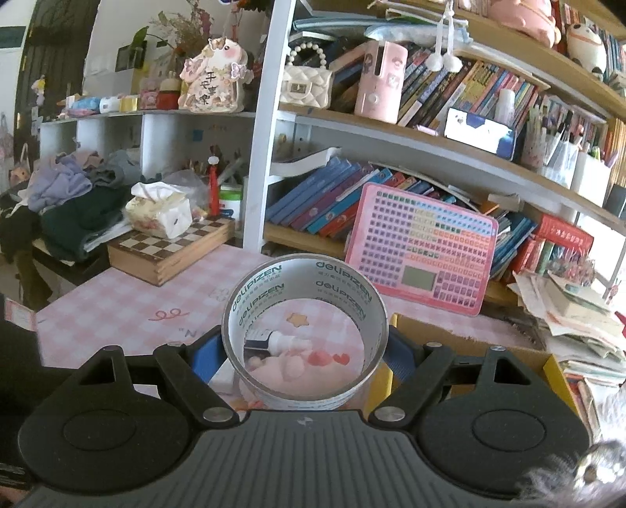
> Please report the distance between the lens and the small bottle seen at (270, 342).
a: 54.2 centimeters
b: 33.3 centimeters
c: 20.5 centimeters
b
> Seen from the camera, which is farther off, the spot at pixel (535, 356) or the spot at pixel (339, 204)?
a: the spot at pixel (535, 356)
b: the spot at pixel (339, 204)
b
> What's the 3D distance the small bottle seen at (270, 342) to the spot at pixel (434, 262)?
a: 57.7 centimeters
b: 39.8 centimeters
c: 27.5 centimeters
d: 83.6 centimeters
b
> What's the range from the camera to the spot at pixel (395, 72)?
a: 44.3 centimeters
b: 83.4 centimeters
c: 157.0 centimeters
a
> Depth of the spot at pixel (434, 262) from the viewer?
a: 56.3 centimeters
b: 109.6 centimeters
a
> Which is at less depth: the spot at pixel (53, 294) or the spot at pixel (418, 377)?
a: the spot at pixel (53, 294)
b: the spot at pixel (418, 377)
b
> Work out how far the spot at pixel (385, 454) is from the camera's viewpoint.
a: 6.9 centimeters
b: 11.2 centimeters
c: 2.7 centimeters
d: 4.3 centimeters
d
